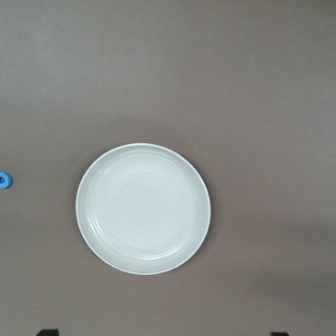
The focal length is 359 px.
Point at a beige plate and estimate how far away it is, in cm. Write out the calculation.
Position in the image: (143, 210)
Edges: (95, 161), (191, 257)
Span in pixels = √((191 - 95)² + (257 - 161)²) = 136 px
Physical span ≈ 20.1 cm
Distance from the camera = focal length × physical span / span in pixels = 359 × 20.1 / 136 = 53.1 cm
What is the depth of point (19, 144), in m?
0.533
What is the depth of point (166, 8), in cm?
48.7
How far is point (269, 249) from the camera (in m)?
0.560
